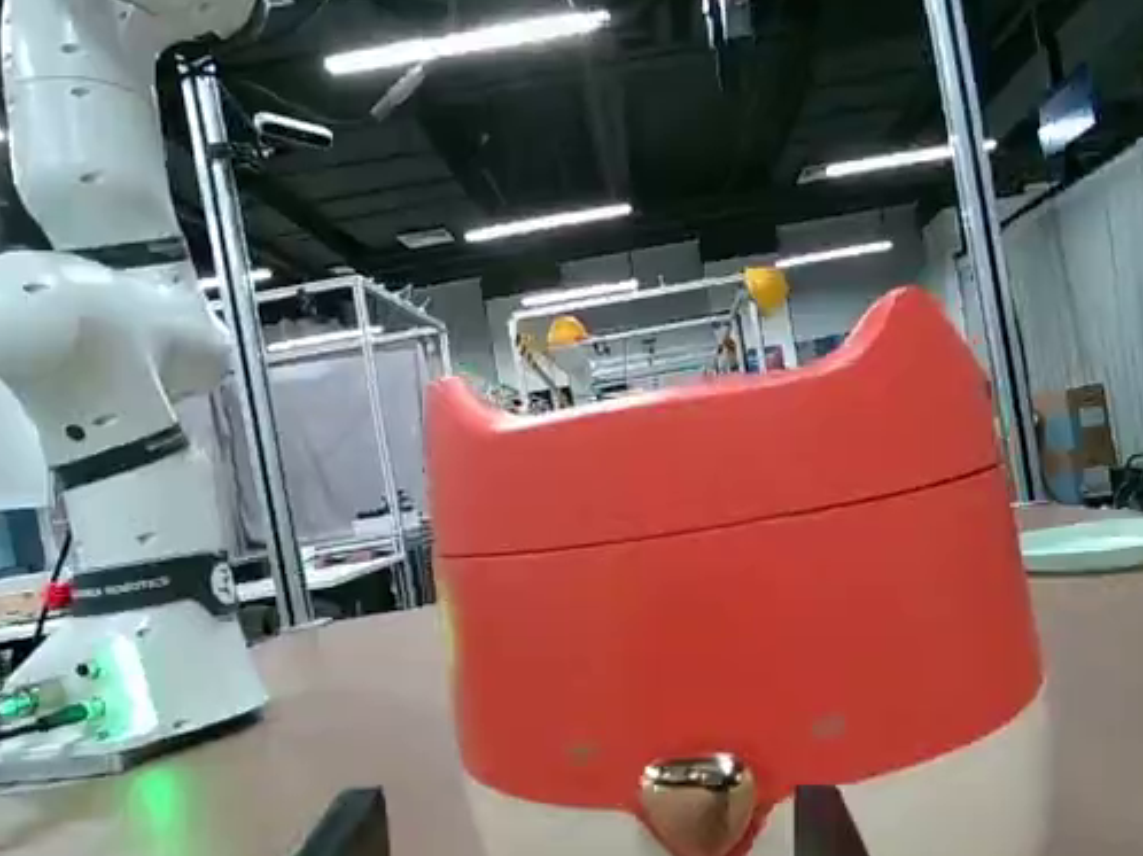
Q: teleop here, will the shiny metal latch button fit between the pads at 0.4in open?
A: nope
